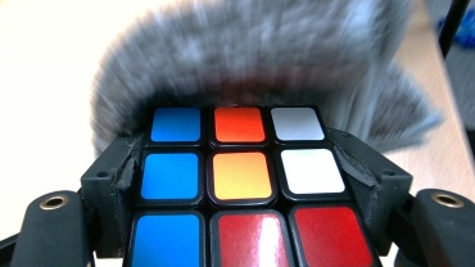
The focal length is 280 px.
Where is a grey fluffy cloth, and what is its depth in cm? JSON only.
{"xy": [250, 58], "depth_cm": 9.8}
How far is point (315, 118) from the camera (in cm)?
8.9
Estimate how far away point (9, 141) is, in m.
0.24
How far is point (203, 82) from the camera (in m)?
0.10
